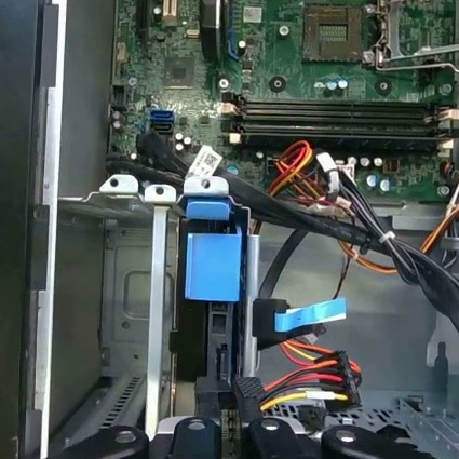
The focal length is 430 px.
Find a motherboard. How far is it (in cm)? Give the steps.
Position in the image: (245, 63)
Opposite edges: (113, 86), (454, 86)
Size in the image = 454 - 113 = 341 px
True size ≈ 24.2 cm
Depth = focal length · true size / size in the image = 430 · 24.2 / 341 = 30.5 cm
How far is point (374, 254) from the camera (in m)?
0.316
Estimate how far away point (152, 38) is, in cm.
31.6
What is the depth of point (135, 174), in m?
0.265
